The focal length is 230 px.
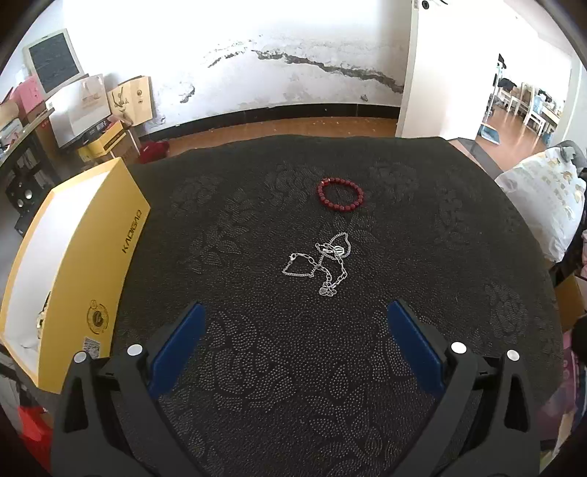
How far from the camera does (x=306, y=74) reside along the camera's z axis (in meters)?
1.178

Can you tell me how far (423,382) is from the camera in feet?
0.206

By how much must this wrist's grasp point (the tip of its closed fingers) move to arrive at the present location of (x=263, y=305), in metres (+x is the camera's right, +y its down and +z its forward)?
(-0.031, 0.034, 0.089)

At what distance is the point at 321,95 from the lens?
4.282 feet

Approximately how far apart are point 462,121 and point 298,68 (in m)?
1.222

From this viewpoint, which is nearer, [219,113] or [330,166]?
[330,166]

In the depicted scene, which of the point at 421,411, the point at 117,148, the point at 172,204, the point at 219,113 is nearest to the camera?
the point at 421,411

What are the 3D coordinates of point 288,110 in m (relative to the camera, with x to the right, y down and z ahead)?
(-0.043, -0.878, 1.381)

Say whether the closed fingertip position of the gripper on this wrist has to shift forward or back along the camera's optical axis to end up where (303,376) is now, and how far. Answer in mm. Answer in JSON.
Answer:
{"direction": "forward", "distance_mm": 45}

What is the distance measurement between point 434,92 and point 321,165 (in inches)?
43.65

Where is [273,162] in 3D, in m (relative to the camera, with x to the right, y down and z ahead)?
(-0.035, -0.126, 0.361)

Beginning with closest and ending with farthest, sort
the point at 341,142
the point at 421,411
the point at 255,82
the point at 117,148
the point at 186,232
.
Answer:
the point at 421,411, the point at 186,232, the point at 341,142, the point at 117,148, the point at 255,82

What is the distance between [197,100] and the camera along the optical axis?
1.235 metres

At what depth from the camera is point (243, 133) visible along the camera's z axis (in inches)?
52.94

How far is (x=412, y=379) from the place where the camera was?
0.161m

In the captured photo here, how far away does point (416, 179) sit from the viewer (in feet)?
1.066

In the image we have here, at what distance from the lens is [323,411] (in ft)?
0.504

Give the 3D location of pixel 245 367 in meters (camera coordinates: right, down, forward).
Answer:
(-0.046, 0.121, 0.182)

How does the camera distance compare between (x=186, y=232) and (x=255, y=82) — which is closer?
(x=186, y=232)

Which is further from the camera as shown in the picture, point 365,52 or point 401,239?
point 365,52

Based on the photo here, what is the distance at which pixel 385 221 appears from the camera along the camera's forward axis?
27.6cm

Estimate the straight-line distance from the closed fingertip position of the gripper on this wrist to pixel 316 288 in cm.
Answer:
10.1

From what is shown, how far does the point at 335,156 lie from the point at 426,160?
0.181 m

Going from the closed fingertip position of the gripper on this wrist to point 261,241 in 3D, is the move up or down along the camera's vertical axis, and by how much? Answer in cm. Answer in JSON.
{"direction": "up", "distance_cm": 3.0}

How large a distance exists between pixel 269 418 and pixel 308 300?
0.408 feet

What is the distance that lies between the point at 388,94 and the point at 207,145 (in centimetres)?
131.0

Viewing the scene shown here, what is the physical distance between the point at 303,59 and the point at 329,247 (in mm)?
1414
